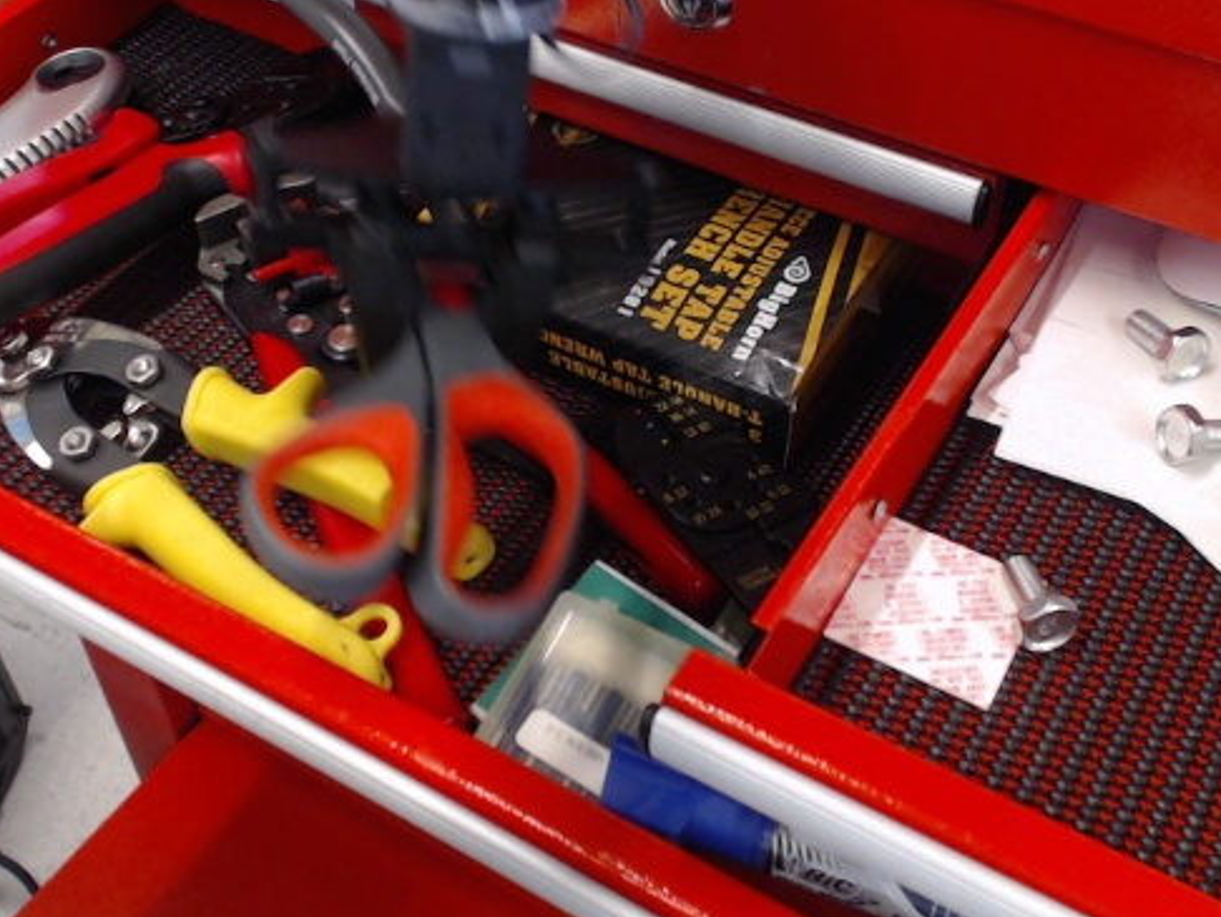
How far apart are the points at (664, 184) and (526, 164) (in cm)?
3.4
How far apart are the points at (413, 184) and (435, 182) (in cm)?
0.5
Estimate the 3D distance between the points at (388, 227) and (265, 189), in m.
0.030
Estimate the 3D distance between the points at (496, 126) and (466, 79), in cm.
1.4
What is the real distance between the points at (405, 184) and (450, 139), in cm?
1.6
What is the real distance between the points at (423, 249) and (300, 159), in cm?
3.7
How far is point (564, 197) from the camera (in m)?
0.364
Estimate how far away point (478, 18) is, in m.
0.325
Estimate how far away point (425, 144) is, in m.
0.350
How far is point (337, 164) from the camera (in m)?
0.356
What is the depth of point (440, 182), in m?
0.357
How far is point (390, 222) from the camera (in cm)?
37.4
